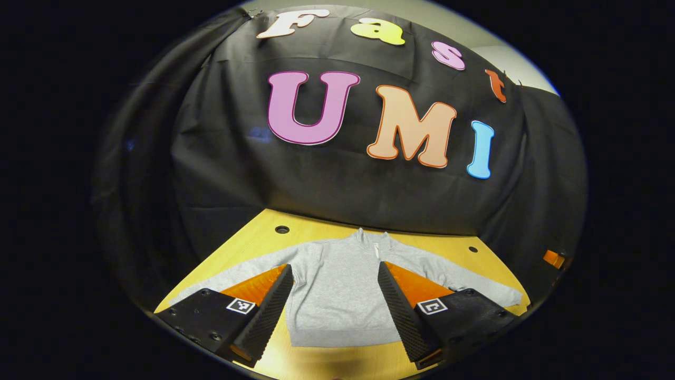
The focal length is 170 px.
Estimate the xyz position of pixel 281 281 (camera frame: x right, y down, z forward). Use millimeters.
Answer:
(-41, 73, 104)

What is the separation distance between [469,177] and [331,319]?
0.70m

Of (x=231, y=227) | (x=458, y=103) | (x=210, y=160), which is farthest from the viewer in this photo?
(x=231, y=227)

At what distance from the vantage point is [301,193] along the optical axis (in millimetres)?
625

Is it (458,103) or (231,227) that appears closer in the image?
(458,103)

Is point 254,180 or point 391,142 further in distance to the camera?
point 254,180

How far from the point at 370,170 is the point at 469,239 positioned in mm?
644

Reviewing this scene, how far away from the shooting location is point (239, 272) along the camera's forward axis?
0.33 meters

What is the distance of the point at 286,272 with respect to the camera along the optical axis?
0.389ft

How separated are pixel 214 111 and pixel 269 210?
541mm

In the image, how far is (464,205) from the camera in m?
0.56

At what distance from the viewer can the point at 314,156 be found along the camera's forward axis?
55.6 cm

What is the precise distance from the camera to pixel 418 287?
0.288 feet

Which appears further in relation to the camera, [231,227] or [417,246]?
[231,227]

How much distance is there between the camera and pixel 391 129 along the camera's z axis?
48.6cm

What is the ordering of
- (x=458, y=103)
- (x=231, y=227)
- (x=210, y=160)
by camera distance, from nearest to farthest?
(x=458, y=103) < (x=210, y=160) < (x=231, y=227)

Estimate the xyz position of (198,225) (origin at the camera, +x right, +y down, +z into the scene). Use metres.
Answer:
(-0.634, 0.164, 0.561)

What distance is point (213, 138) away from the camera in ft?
1.64

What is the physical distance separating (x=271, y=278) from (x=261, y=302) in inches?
1.26

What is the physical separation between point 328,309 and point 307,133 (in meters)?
0.56

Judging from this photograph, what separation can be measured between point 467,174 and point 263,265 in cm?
78.0

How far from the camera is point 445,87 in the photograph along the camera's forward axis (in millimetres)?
390

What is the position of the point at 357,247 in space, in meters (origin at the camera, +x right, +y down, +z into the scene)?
(0.062, 0.194, 0.508)
